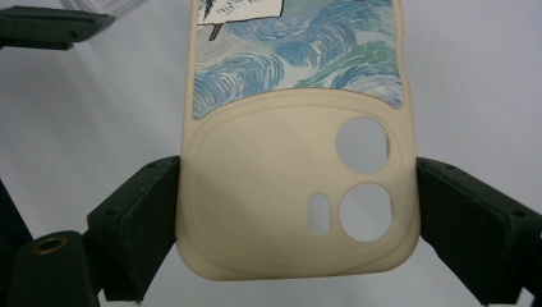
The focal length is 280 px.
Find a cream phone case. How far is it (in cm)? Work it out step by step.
Pixel: (295, 70)
Edges: (183, 140), (413, 140)
Size in pixels = 413 - 183 = 230 px
Physical size: about 6.8 cm
Depth = focal length * physical size / size in pixels = 280 * 6.8 / 230 = 8.3 cm
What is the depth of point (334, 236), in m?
0.081
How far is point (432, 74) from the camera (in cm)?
25.0
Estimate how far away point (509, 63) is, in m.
0.252
